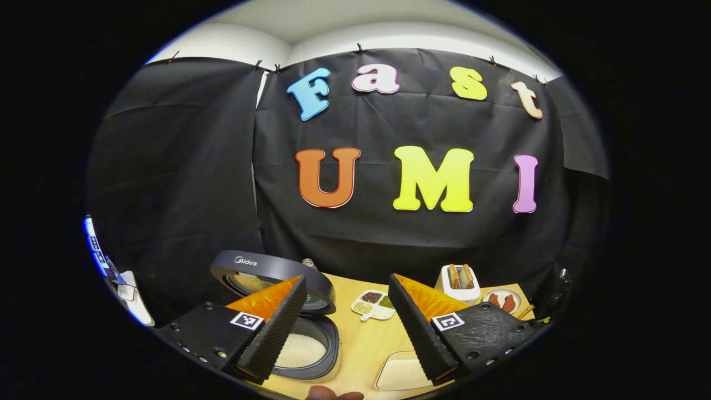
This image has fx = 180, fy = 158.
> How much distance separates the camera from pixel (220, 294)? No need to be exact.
63 cm.
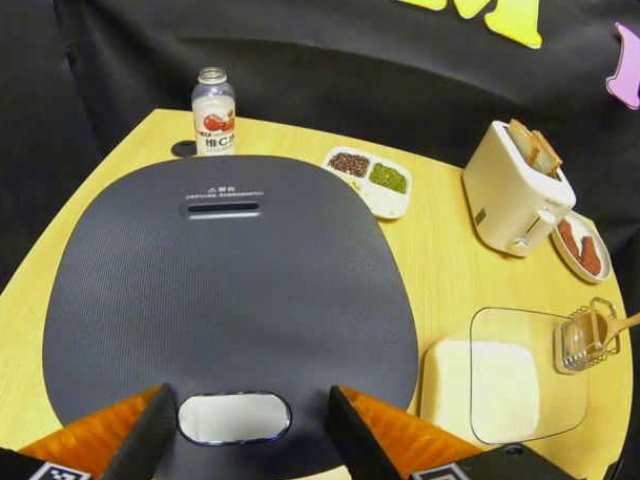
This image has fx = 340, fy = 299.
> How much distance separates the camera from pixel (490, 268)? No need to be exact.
47 cm.
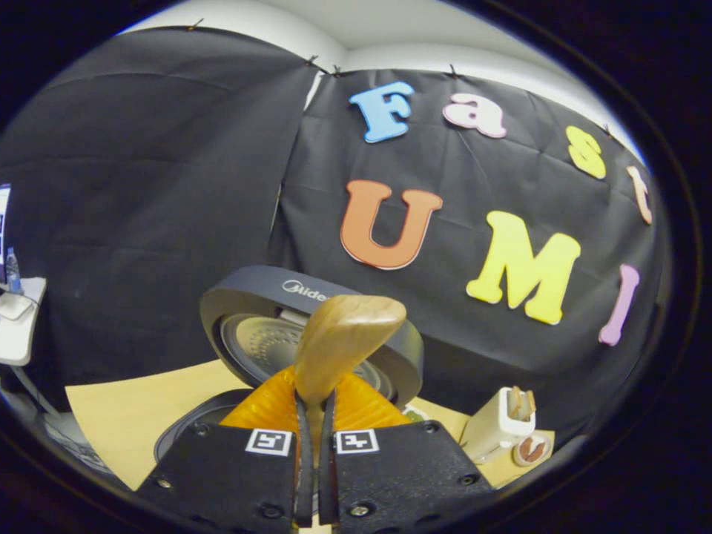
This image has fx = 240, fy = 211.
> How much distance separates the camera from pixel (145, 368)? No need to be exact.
65 cm.
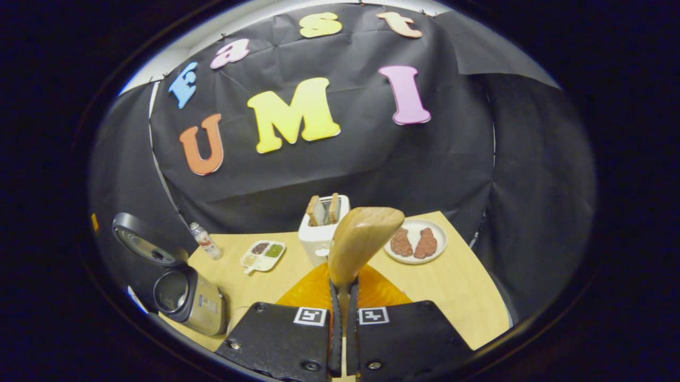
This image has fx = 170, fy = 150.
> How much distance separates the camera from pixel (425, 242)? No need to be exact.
45 cm.
